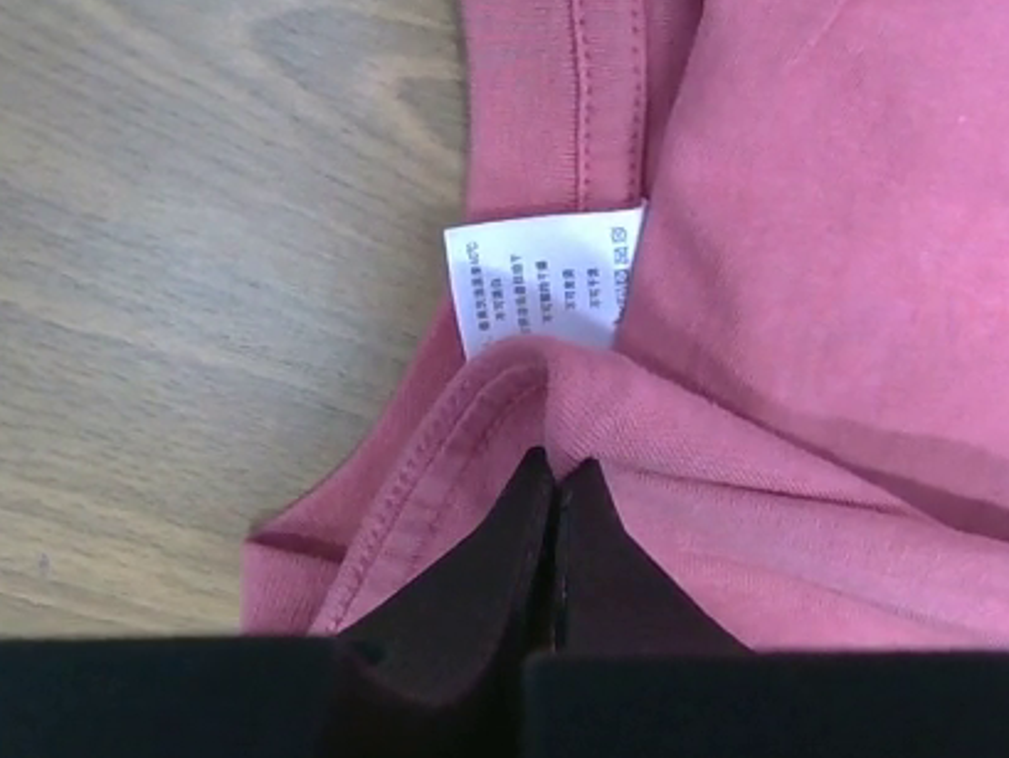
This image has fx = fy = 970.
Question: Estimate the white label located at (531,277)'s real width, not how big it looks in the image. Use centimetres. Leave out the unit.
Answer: 2.1

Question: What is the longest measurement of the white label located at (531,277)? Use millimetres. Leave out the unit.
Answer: 30

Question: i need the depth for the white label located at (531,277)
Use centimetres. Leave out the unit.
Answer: 16.3

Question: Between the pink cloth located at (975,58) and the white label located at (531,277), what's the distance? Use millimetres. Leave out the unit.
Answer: 83

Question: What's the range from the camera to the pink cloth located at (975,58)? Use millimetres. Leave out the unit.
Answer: 160

